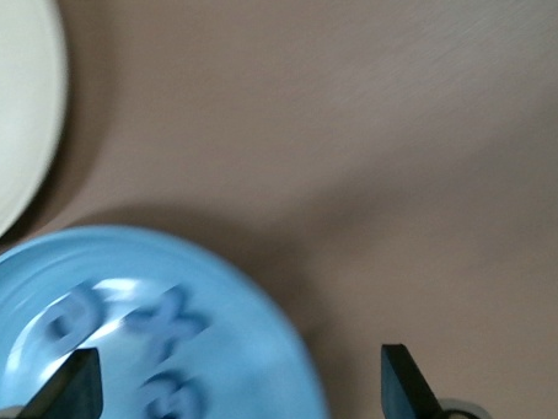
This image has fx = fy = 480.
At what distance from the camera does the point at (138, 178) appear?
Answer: The camera is separated from the point at (138, 178) by 235 mm.
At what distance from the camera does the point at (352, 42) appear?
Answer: The camera is separated from the point at (352, 42) by 219 mm.
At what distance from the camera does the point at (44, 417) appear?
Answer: The camera is separated from the point at (44, 417) by 116 mm.
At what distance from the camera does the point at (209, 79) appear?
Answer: The camera is separated from the point at (209, 79) by 227 mm.
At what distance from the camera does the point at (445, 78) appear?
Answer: The camera is separated from the point at (445, 78) by 216 mm.
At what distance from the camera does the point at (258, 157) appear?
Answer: The camera is separated from the point at (258, 157) by 229 mm.
